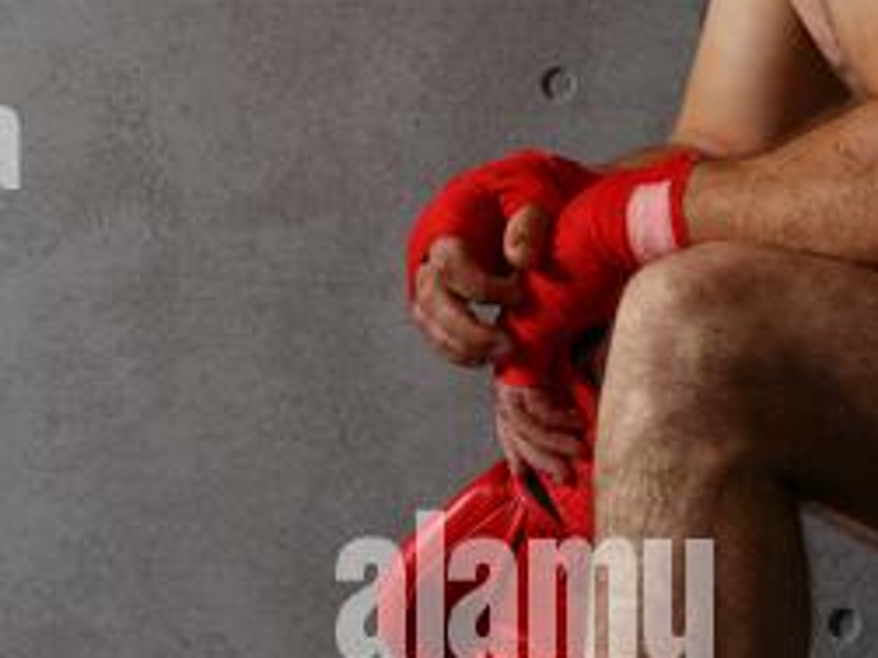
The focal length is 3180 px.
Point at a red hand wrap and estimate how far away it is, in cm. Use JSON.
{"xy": [596, 260], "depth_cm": 180.7}
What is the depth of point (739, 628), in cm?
166.3
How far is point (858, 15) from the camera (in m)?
1.75
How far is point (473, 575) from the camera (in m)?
2.02
